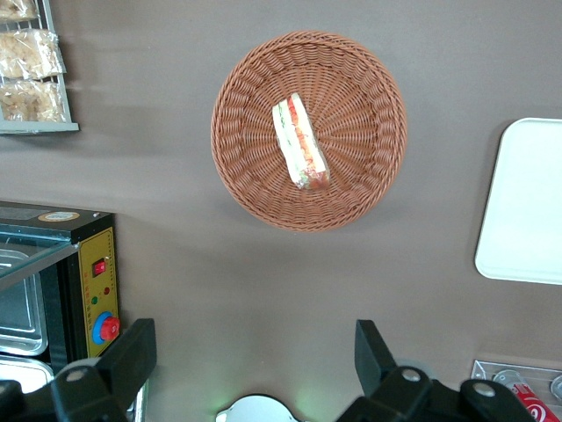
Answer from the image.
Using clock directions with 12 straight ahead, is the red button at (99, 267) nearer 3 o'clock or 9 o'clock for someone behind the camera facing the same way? 9 o'clock.
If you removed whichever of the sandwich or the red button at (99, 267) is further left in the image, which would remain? The sandwich.
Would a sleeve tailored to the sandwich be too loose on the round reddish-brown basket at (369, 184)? No.
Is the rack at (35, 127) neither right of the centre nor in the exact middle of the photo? Yes.
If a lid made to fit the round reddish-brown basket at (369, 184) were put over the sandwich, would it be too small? No.
